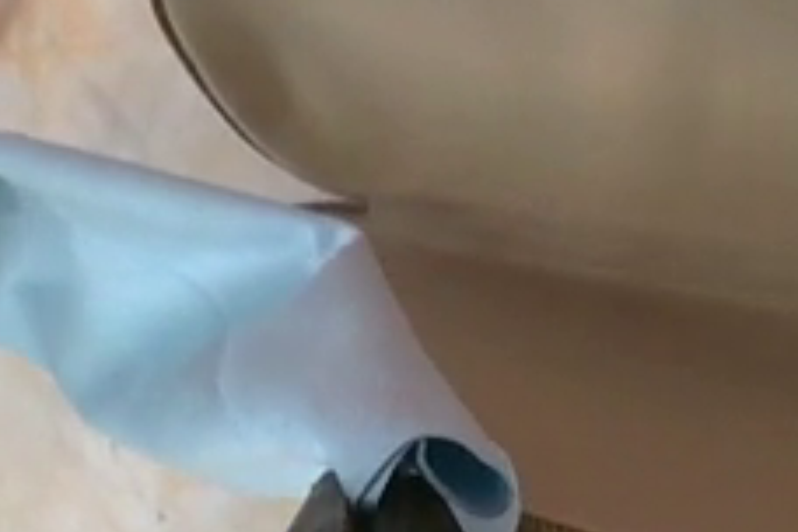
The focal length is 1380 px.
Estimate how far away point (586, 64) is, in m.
0.187
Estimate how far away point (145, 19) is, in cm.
30.1
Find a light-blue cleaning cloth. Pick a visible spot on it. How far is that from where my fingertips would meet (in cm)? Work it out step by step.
Where the fingertips would meet: at (385, 499), depth ≈ 14.9 cm
Light-blue cleaning cloth: at (215, 327), depth ≈ 19.2 cm
Forward = object depth − fingertip depth = 19.2 − 14.9 = 4.3 cm
Right of the fingertips ≈ -2.5 cm
Down from the fingertips ≈ -1.8 cm
Straight-line distance = √(forward² + right² + down²) = √(4.3² + (-2.5)² + (-1.8)²) = 5.3 cm
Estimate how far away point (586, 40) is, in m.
0.183
